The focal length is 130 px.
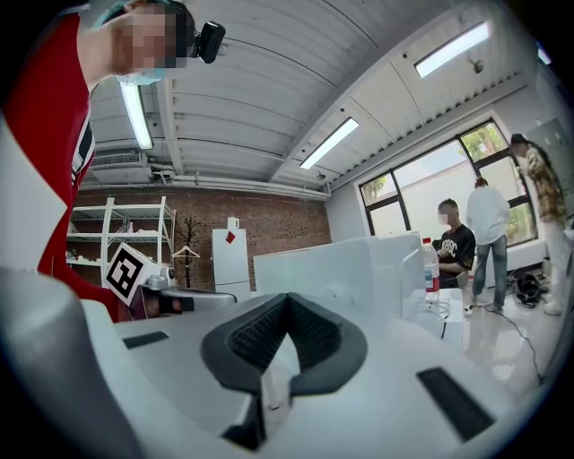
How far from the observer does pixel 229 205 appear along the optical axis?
2.61 m

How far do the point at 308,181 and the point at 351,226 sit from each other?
1566 mm

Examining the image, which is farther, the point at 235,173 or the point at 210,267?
the point at 235,173

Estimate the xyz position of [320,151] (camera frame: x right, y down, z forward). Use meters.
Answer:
(0.483, -1.159, 1.847)

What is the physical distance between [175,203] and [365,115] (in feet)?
11.68

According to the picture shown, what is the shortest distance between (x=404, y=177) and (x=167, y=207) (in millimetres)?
4493

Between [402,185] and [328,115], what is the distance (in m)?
2.15

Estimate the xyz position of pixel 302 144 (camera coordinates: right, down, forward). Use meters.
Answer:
(0.221, -1.298, 1.908)

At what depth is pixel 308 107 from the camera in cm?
143.6

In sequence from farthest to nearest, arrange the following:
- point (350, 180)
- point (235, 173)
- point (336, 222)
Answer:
point (336, 222)
point (350, 180)
point (235, 173)

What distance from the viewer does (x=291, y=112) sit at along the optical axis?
1508mm

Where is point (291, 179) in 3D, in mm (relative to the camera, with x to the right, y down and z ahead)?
(85, -1194, 3229)

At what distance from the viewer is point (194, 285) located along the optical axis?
1977 millimetres

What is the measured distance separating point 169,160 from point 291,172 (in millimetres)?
2502

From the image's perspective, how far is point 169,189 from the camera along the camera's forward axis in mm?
2082

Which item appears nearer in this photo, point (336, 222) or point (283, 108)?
point (283, 108)

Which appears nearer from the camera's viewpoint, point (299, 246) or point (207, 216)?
point (207, 216)

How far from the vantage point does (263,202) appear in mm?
2980

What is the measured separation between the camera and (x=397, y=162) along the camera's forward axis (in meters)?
2.22

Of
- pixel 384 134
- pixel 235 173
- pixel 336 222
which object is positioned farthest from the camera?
pixel 336 222

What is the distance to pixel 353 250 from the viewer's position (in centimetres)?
14.3

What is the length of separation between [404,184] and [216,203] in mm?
3888

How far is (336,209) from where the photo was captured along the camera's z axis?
3.52 meters
